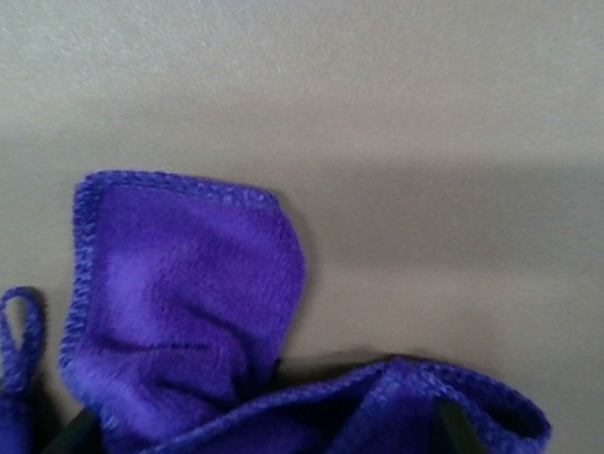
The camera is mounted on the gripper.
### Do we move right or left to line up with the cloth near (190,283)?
Pretty sure it's left.

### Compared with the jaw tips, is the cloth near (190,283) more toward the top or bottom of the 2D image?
The cloth near (190,283) is closer to the top edge than the jaw tips.

